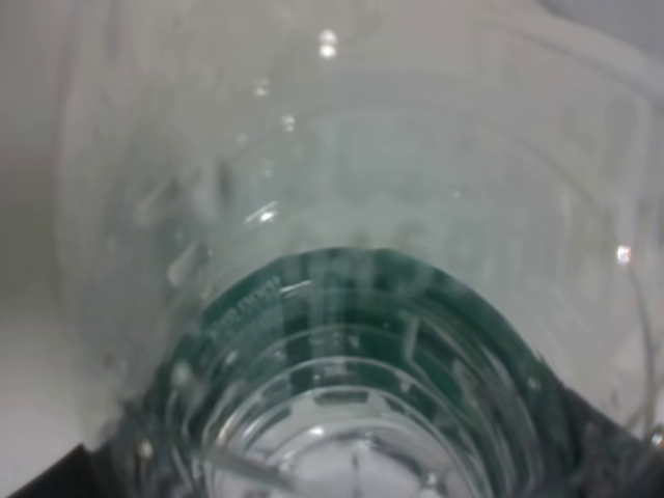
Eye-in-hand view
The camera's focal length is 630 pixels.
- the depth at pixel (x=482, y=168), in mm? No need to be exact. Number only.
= 288
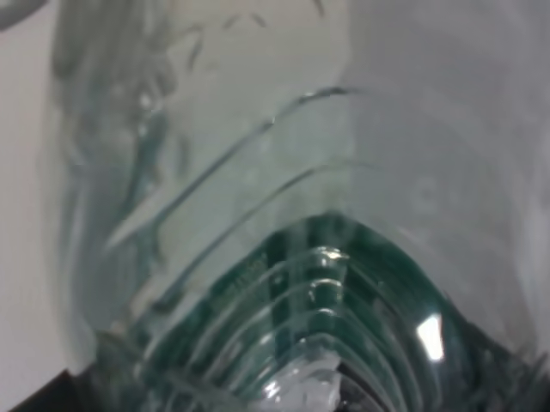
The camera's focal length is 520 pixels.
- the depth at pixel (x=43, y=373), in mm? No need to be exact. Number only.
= 83
